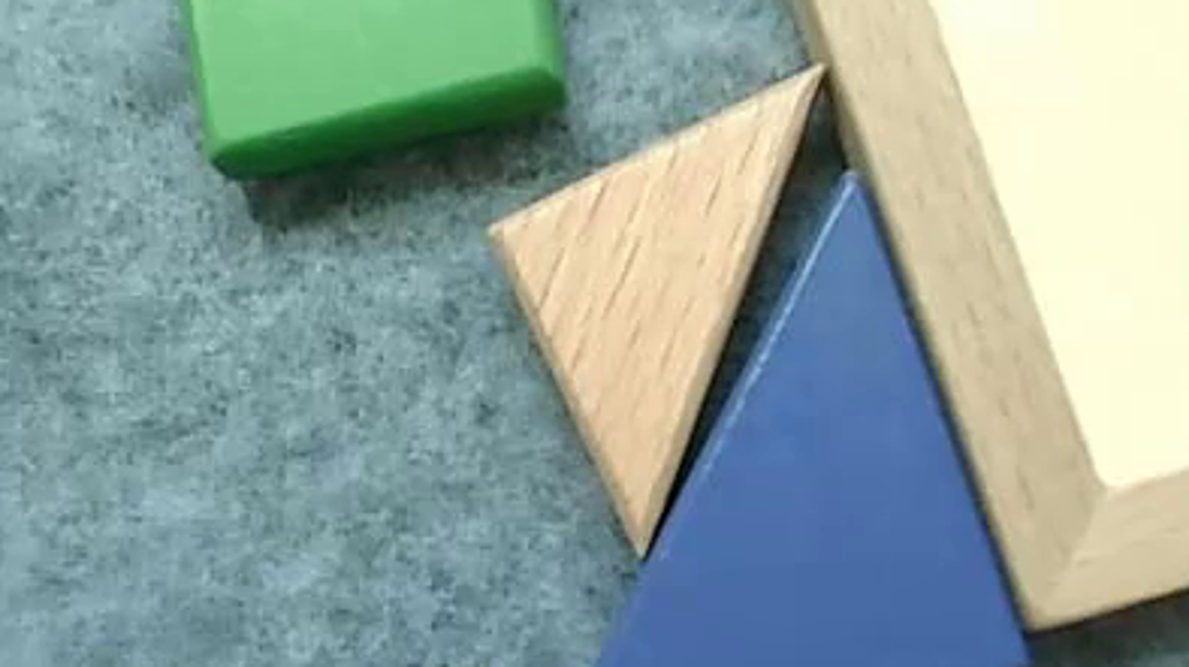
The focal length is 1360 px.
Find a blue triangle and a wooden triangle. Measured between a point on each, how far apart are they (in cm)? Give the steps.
Blue triangle: at (822, 587), depth ~ 12.0 cm
Wooden triangle: at (629, 264), depth ~ 12.5 cm
Difference across the image ~ 3.4 cm
Depth difference = 12.5 - 12.0 = 0.5 cm
Total distance = sqrt(difference across the image**2 + depth difference**2) = sqrt(3.4**2 + 0.5**2) = 3.4 cm
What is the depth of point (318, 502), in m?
0.14
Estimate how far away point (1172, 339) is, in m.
0.12
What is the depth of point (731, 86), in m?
0.13
